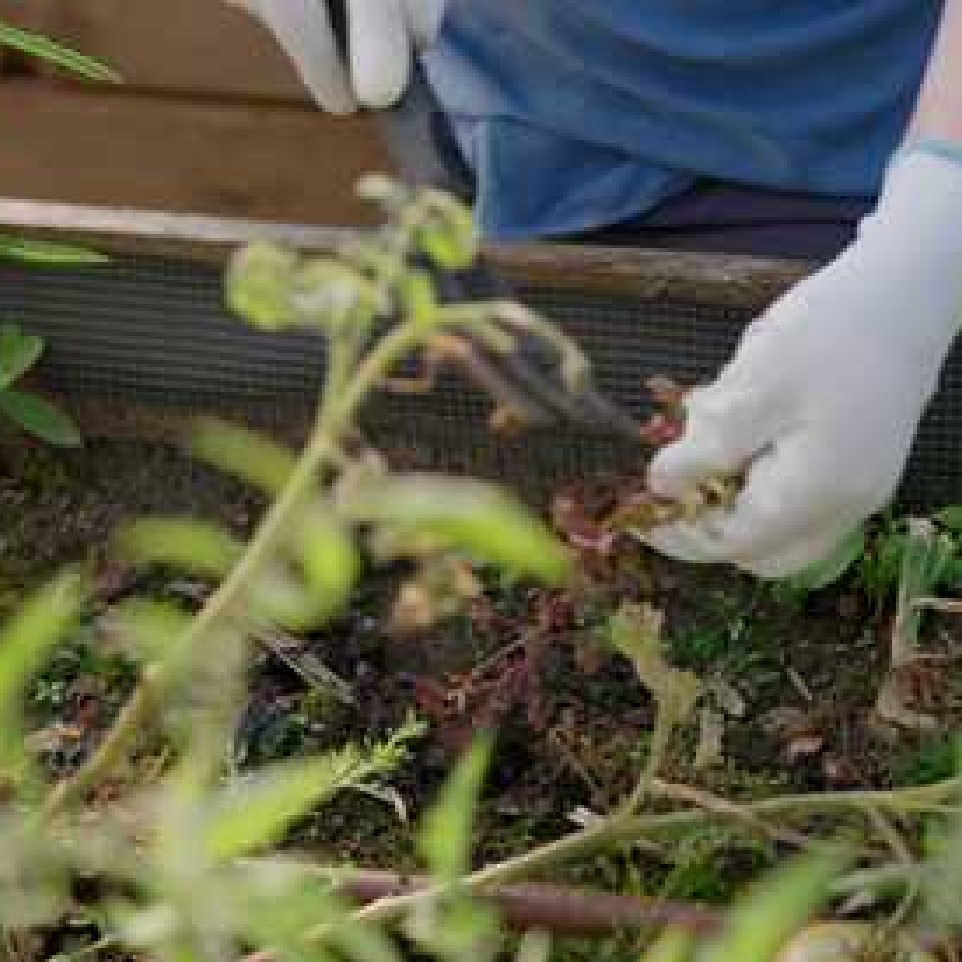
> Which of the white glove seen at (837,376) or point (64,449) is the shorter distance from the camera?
That would be the white glove seen at (837,376).
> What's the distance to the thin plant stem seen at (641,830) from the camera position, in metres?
It's roughly 1.340 m from the lens.
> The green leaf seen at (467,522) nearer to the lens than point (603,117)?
yes
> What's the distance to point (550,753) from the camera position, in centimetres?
Depth: 164.6 cm.
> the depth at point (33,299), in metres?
The camera is 1.814 m from point (33,299).
